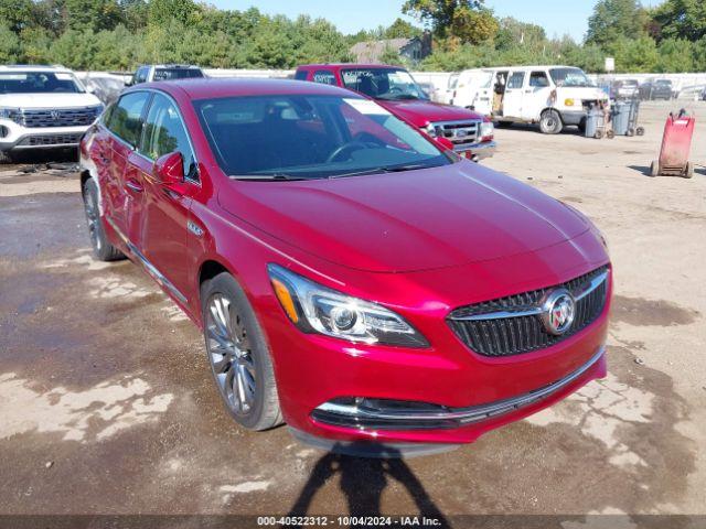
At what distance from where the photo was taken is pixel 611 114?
17.5 meters

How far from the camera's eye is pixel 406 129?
14.3ft

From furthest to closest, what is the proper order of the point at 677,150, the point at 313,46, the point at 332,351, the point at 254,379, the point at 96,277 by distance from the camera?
the point at 313,46 > the point at 677,150 > the point at 96,277 > the point at 254,379 > the point at 332,351

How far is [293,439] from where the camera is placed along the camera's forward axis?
278 cm

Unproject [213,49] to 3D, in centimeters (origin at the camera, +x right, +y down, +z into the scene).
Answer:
(-1092, -1687, 4834)

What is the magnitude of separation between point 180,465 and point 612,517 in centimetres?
191

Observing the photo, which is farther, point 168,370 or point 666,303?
point 666,303

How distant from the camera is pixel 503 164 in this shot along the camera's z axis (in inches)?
475

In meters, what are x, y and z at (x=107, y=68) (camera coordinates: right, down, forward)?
(-18.77, -14.97, 47.25)

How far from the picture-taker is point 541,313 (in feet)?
8.19

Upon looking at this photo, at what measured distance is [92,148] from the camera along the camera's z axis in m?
5.44

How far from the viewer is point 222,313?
3.08 metres

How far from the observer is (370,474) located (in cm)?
281

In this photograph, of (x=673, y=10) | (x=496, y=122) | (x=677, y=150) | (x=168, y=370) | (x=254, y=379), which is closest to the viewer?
(x=254, y=379)

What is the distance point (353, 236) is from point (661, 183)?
8931 mm

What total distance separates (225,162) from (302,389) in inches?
55.8

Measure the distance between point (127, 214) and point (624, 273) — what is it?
4.22 meters

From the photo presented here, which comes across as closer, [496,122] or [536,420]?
[536,420]

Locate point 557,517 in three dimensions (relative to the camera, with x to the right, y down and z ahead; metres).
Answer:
(0.84, 1.05, 2.55)

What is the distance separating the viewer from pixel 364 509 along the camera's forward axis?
8.52 feet

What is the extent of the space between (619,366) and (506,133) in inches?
615

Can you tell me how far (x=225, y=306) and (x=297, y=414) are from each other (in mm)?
719

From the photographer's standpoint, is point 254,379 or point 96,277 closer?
point 254,379
